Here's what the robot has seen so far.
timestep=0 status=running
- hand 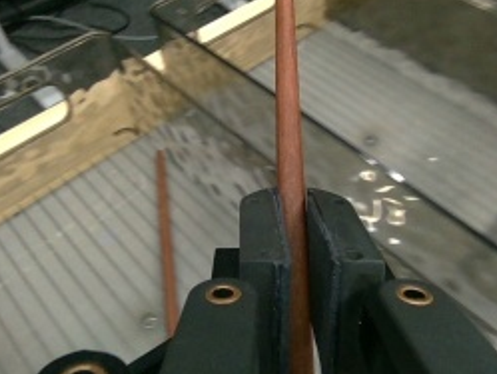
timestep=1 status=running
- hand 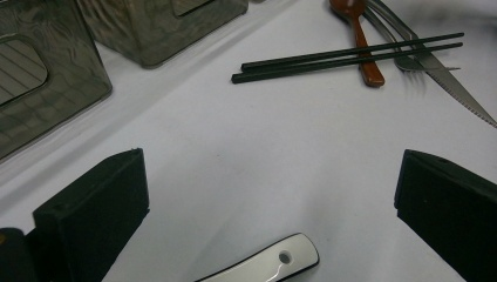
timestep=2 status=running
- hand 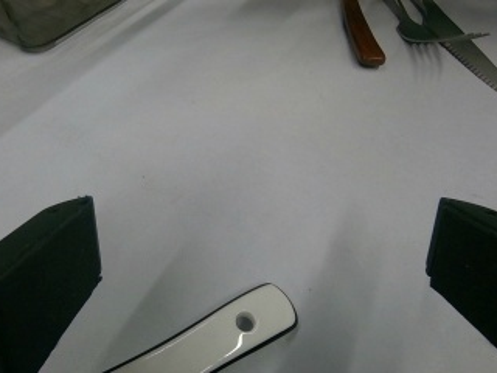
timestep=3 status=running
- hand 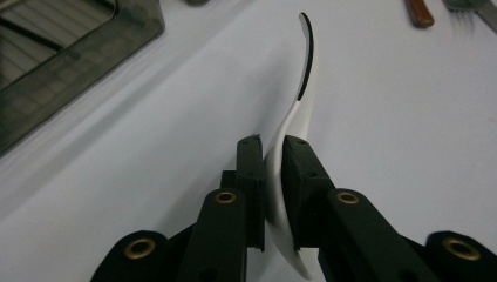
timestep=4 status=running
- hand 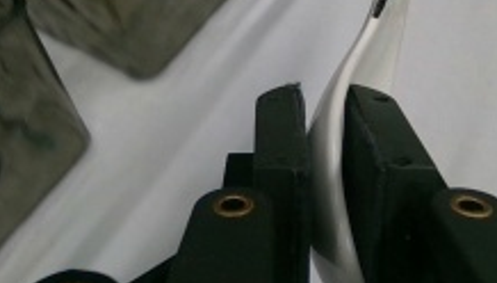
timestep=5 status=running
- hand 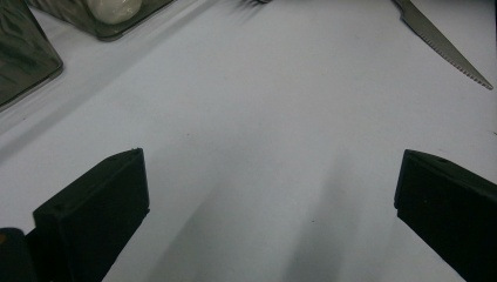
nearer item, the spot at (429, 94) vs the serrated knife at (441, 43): the spot at (429, 94)
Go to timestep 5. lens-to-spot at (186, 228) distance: 0.118 m
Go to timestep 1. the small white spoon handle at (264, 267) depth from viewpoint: 0.115 m
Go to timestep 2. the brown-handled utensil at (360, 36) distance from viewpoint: 0.216 m
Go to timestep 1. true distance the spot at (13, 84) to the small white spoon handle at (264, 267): 0.162 m
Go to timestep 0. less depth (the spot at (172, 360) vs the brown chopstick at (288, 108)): the spot at (172, 360)
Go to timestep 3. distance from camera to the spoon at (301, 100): 0.127 m
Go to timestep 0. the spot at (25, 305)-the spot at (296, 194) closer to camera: the spot at (296, 194)
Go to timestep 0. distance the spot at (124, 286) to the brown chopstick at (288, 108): 0.172 m
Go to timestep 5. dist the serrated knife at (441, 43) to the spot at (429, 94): 0.070 m
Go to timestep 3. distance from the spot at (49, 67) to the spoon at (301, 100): 0.135 m
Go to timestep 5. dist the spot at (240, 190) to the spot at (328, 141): 0.061 m
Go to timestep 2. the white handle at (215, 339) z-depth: 0.100 m
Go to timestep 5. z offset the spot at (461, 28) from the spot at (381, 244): 0.113 m
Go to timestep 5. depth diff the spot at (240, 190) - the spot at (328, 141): -0.021 m
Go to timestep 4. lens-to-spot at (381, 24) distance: 0.118 m
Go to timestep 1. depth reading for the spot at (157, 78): 0.208 m
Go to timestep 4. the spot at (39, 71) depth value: 0.161 m
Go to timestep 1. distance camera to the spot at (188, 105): 0.192 m
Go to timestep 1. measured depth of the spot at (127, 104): 0.188 m
